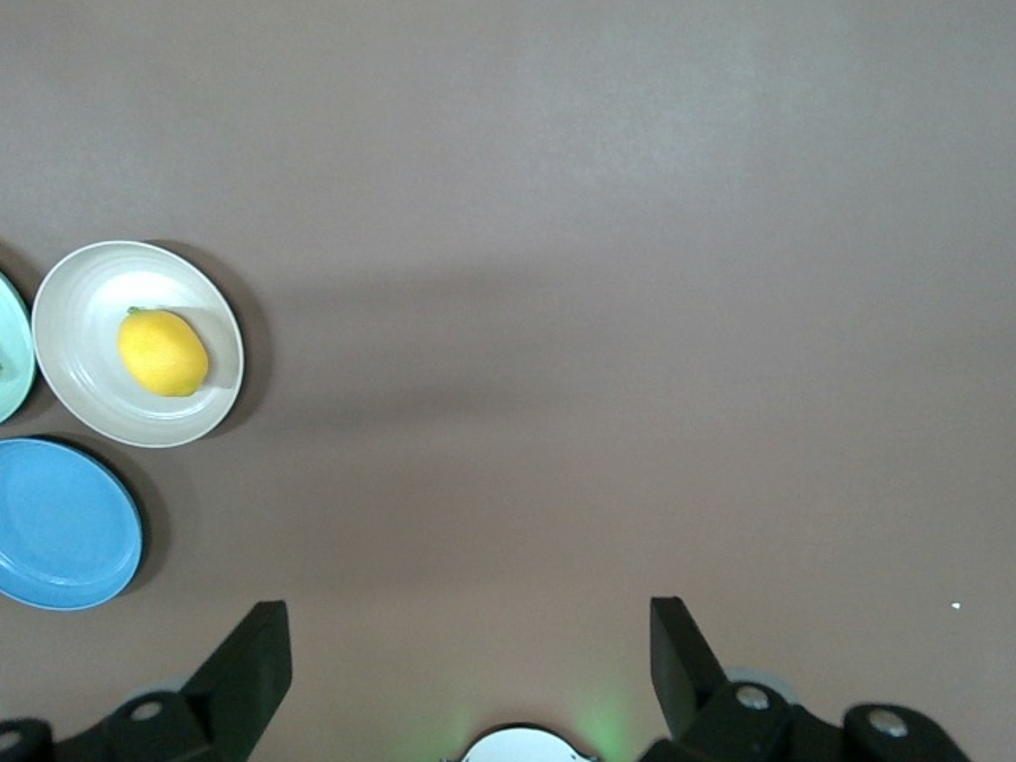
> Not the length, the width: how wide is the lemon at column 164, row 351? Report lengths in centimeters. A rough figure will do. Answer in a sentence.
In reality, the lemon at column 164, row 351 is 8 centimeters wide.
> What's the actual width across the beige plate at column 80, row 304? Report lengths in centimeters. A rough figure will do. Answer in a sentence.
The estimated width of the beige plate at column 80, row 304 is 20 centimeters.
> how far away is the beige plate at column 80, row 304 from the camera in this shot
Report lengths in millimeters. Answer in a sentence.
The distance between the lens and the beige plate at column 80, row 304 is 565 millimeters.
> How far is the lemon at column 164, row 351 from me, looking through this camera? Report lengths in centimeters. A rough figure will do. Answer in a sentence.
The range from the camera to the lemon at column 164, row 351 is 53 centimeters.
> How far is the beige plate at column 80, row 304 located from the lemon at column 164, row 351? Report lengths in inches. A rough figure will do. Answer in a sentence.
From the beige plate at column 80, row 304 to the lemon at column 164, row 351 it is 5 inches.
